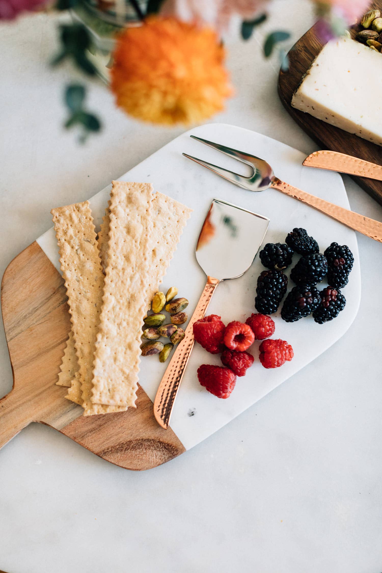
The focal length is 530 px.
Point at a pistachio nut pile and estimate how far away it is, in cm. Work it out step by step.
Location: (162, 328)
Opposite edges: (155, 353), (175, 286)
Size in pixels = sqrt((175 - 155)^2 + (353 - 286)^2) = 70 px
Physical size ≈ 4.7 cm
Depth = focal length * physical size / size in pixels = 530 * 4.7 / 70 = 35.6 cm
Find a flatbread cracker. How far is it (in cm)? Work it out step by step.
Location: (132, 283)
Opposite edges: (108, 403), (149, 185)
Size in pixels = sqrt((149 - 108)^2 + (403 - 185)^2) = 222 px
Physical size ≈ 14.7 cm
Depth = focal length * physical size / size in pixels = 530 * 14.7 / 222 = 35.1 cm
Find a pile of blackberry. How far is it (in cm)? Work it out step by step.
Location: (303, 278)
Opposite edges: (256, 289), (351, 268)
Size in pixels = sqrt((351 - 256)^2 + (289 - 268)^2) = 97 px
Physical size ≈ 6.4 cm
Depth = focal length * physical size / size in pixels = 530 * 6.4 / 97 = 35.0 cm
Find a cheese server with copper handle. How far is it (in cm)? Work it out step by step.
Location: (219, 266)
Opposite edges: (157, 420), (242, 209)
Size in pixels = sqrt((242 - 157)^2 + (420 - 209)^2) = 227 px
Physical size ≈ 15.7 cm
Depth = focal length * physical size / size in pixels = 530 * 15.7 / 227 = 36.7 cm
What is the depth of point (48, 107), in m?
0.385
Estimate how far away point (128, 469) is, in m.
0.363
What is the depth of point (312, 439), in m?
0.372
